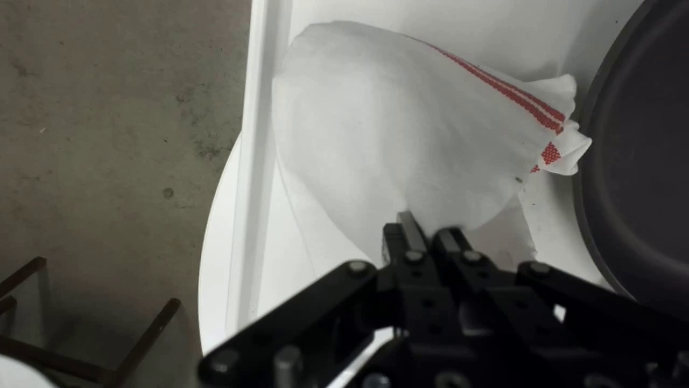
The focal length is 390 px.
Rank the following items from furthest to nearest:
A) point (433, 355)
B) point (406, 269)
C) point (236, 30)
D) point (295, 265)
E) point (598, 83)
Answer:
point (236, 30), point (295, 265), point (598, 83), point (406, 269), point (433, 355)

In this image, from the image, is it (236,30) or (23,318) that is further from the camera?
(23,318)

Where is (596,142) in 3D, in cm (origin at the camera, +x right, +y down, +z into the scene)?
(18.3, -3.8, 28.6)

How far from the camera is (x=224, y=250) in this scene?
0.394 meters

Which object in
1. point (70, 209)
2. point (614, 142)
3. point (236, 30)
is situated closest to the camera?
point (614, 142)

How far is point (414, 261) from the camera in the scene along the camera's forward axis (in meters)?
0.126

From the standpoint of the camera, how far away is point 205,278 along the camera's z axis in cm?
40.7

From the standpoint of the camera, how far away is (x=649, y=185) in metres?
0.315

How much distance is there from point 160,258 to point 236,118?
53.1 cm

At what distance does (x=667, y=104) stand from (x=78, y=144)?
1.328 metres

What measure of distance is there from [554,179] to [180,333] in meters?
1.334

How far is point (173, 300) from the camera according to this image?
1.268 metres

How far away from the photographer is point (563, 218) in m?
0.333

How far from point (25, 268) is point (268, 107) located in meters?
1.327

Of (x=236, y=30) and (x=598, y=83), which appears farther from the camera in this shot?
(x=236, y=30)

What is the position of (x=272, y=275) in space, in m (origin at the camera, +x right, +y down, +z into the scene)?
(-0.071, 0.081, 0.394)

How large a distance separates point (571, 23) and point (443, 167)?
0.218 metres

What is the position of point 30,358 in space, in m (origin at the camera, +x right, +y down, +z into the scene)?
(-0.872, 0.456, 1.102)

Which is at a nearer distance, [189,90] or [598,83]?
[598,83]

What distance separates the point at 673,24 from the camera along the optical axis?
0.849 feet

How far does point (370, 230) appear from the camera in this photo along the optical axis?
6.93 inches

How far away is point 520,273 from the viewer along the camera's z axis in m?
0.123

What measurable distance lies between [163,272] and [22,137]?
0.567 m
